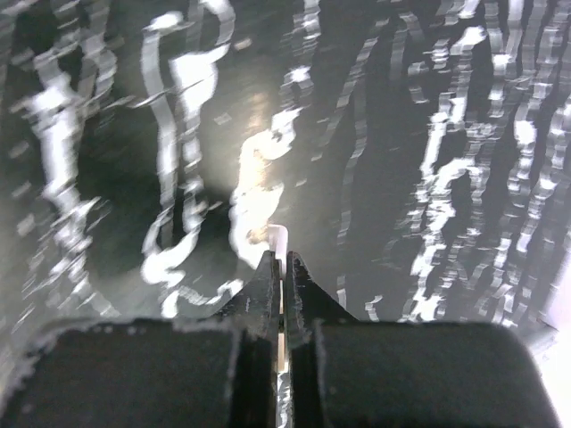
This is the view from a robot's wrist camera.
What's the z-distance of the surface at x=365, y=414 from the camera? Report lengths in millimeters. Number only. 29
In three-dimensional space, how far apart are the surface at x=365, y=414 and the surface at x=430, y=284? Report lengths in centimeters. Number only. 26
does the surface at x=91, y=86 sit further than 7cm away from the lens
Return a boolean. true
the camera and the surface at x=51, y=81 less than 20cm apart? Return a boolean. true
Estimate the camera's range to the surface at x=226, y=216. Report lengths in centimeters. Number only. 16
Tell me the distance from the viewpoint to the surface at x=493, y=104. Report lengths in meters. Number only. 0.23
